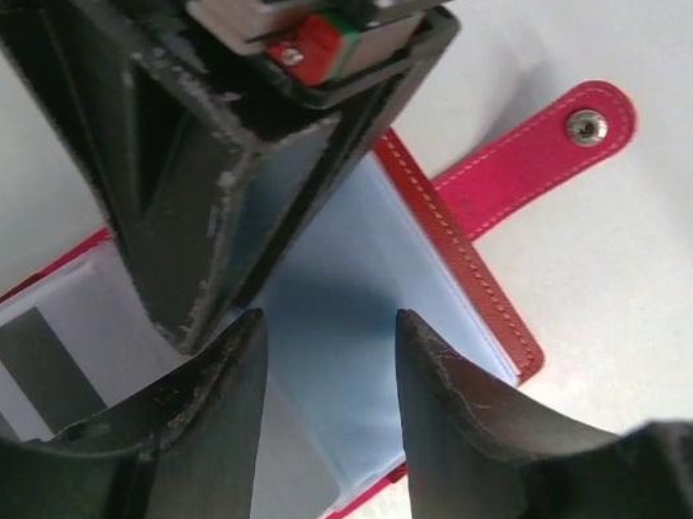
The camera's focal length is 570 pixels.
Tell me the distance from the viewpoint to the surface at (x=541, y=181). (in centimetres) No need to be exact. Just the number. 16
Which sits in front relative to the camera, the surface at (x=610, y=203) or the surface at (x=204, y=153)? surface at (x=204, y=153)
Measured from the camera, is the surface at (x=5, y=385) farther than the surface at (x=520, y=270)? (yes/no) No.
Give the depth of the surface at (x=99, y=330) relative to the camera. (in centimetres) No need to be exact. Just the number. 14
How far would I have to move to get from the surface at (x=541, y=181) to the surface at (x=610, y=203) in a straight line, in centimetres? No need to be exact. Just the number. 3
What's the depth of the surface at (x=688, y=9) in this frame, in centimetres? No need to be exact. Just the number. 18
